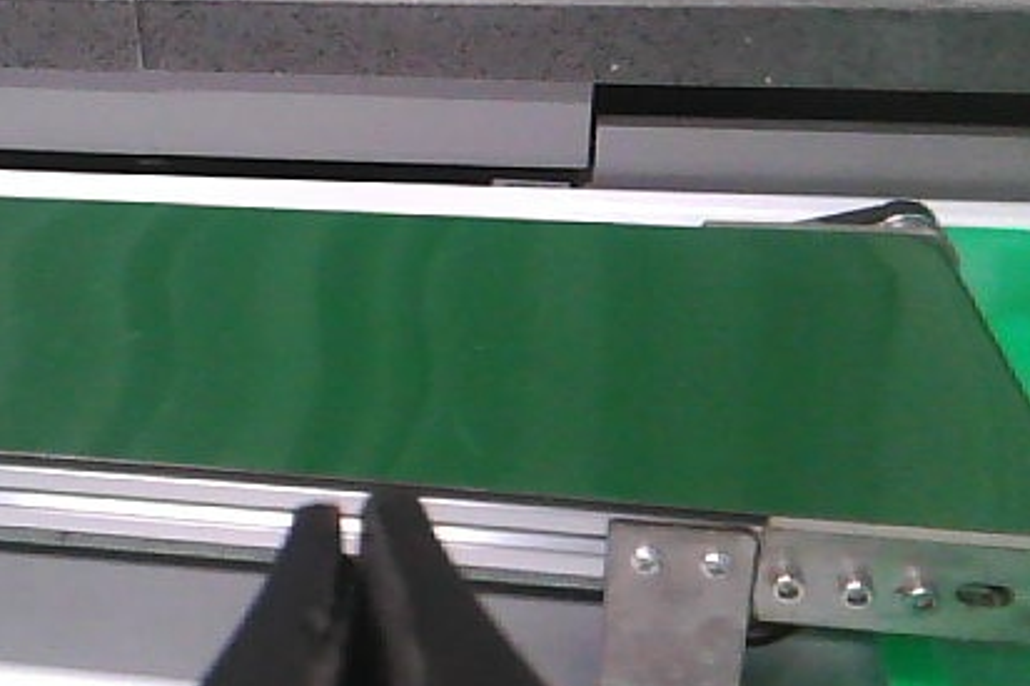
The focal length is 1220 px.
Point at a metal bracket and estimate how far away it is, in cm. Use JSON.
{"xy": [679, 579], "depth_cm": 29.3}
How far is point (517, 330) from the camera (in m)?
0.364
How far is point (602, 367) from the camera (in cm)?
34.5
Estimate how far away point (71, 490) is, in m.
0.316
